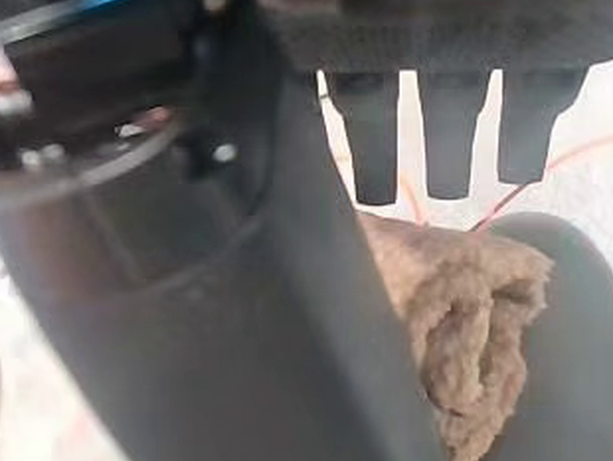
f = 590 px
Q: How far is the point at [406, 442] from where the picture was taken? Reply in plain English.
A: About 94 mm from the camera.
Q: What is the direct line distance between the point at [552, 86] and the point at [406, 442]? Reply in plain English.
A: The distance is about 61 mm.
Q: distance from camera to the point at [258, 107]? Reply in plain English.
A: Maybe 64 mm.
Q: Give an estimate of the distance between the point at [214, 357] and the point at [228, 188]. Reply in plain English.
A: Roughly 22 mm in a straight line.
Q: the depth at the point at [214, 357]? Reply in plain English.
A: Close to 72 mm.
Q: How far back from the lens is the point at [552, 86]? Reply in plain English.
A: Depth: 90 mm.
